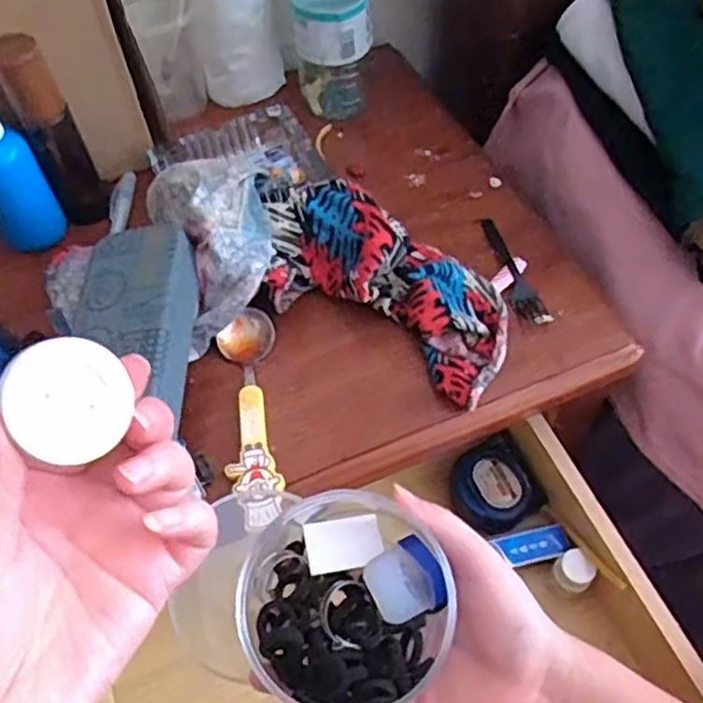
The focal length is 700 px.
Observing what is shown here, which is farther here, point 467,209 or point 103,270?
point 467,209

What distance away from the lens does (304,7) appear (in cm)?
53.4

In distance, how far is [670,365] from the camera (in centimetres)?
52.8

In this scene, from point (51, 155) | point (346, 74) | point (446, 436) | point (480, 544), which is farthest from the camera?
point (346, 74)

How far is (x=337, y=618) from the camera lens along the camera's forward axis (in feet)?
1.129

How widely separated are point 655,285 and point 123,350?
38.4 centimetres

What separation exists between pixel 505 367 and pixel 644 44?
0.261 m

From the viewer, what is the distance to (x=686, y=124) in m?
0.481

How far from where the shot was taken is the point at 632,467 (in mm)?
596

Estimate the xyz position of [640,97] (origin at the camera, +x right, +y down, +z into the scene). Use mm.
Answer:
(211, -185, 509)

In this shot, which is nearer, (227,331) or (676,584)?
(227,331)

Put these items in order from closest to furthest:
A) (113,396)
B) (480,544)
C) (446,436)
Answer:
(113,396), (480,544), (446,436)

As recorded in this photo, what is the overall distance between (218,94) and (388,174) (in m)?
0.174

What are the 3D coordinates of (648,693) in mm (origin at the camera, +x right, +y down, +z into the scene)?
(138, 159, 324)

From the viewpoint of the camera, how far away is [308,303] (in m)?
0.499

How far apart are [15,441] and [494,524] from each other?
0.396m

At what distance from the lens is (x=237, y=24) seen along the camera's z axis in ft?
1.807

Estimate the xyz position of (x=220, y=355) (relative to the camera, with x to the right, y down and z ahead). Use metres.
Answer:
(-0.090, 0.003, 0.477)

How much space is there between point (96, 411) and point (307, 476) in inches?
8.47

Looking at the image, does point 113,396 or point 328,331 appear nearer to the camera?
point 113,396

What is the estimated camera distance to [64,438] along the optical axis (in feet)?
0.723

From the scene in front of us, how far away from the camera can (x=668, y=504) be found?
1.903ft

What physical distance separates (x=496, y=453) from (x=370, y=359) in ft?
0.514
